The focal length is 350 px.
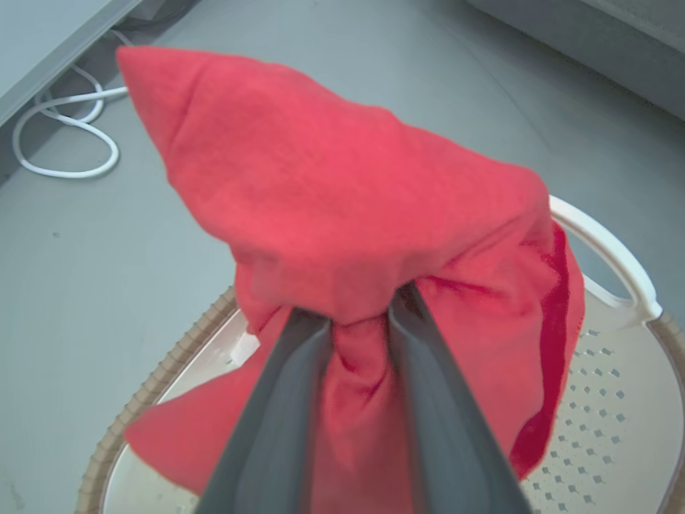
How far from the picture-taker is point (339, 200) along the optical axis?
0.084 m

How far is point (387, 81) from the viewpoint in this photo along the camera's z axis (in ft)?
1.345

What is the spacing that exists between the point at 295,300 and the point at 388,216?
31 millimetres

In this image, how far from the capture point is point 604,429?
7.52 inches

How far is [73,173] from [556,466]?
546 mm

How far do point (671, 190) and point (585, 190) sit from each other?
9.0 cm

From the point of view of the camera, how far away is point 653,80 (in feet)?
0.952

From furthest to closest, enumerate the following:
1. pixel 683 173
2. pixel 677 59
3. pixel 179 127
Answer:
pixel 683 173
pixel 677 59
pixel 179 127

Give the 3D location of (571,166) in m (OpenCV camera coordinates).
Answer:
(0.250, -0.098, 0.357)

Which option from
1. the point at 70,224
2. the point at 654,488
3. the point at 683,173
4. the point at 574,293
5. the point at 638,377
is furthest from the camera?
the point at 70,224

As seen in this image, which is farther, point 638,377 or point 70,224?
point 70,224

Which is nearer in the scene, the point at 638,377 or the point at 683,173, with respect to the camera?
the point at 638,377

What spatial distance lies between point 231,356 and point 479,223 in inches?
8.72

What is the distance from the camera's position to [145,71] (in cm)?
8.9

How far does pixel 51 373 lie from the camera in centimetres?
36.5

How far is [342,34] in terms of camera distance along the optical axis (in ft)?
1.432

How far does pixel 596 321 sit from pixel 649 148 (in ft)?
0.944

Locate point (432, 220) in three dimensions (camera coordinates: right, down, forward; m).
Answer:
(0.023, -0.009, 0.086)

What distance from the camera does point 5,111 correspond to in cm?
39.3

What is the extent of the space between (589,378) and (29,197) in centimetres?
58.6

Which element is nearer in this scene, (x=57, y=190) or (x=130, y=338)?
(x=130, y=338)

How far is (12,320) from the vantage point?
0.385 meters

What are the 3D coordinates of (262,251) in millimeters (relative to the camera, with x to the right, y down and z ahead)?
(-20, -1, 90)
